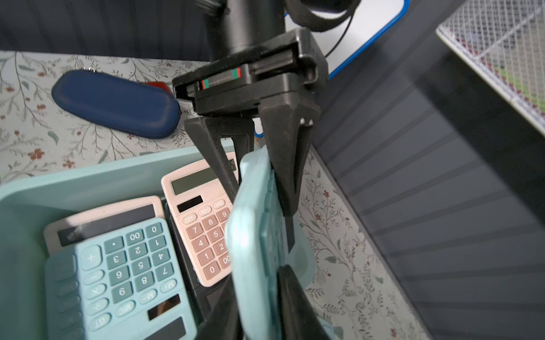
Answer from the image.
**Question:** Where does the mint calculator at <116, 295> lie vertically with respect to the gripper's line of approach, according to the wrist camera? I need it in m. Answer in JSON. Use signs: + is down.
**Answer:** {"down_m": 0.121}

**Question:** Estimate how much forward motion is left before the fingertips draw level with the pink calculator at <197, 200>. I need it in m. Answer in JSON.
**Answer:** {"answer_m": 0.154}

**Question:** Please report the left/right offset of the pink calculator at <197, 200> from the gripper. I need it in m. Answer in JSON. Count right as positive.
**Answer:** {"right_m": -0.094}

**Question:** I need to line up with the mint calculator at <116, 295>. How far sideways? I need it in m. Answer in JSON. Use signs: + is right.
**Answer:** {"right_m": -0.160}

